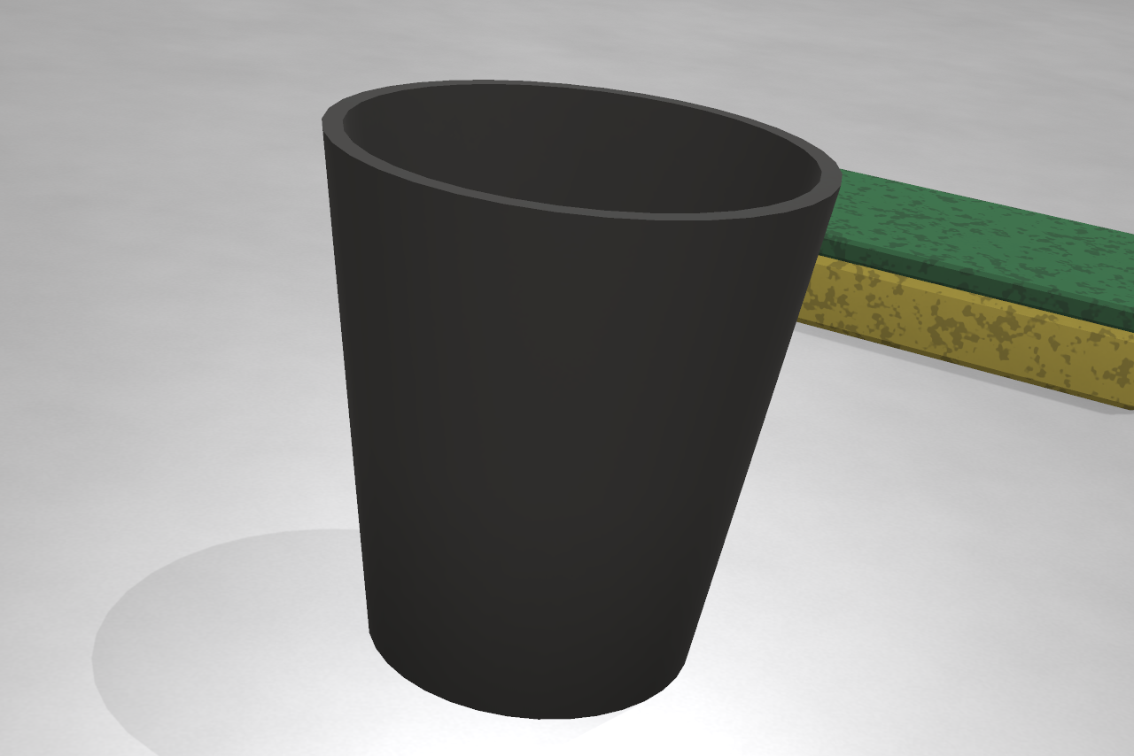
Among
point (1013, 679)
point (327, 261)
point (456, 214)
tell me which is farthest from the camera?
point (327, 261)

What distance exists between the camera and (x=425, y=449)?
0.225 m

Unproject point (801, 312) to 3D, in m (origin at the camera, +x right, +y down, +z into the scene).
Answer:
(0.061, -0.017, 0.417)

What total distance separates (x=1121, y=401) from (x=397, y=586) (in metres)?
0.215

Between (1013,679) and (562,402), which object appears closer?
(562,402)

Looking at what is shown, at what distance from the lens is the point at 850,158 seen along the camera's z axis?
0.594m

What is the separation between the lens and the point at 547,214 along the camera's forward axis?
201 mm

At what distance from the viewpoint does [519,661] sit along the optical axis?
237 mm

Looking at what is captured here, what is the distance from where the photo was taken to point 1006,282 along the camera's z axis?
390 millimetres

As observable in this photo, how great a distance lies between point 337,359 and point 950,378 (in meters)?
0.149

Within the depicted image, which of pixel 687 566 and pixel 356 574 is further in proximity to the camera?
pixel 356 574

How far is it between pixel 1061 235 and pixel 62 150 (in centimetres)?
29.7

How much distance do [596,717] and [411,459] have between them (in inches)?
2.01

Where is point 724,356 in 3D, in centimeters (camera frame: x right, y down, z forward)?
(2.1, -0.3, 21.9)

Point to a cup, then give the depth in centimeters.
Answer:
[557,371], 21.2 centimeters

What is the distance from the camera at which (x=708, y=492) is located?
0.233 metres

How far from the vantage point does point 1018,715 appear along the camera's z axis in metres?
0.258

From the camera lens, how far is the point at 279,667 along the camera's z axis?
24.8cm
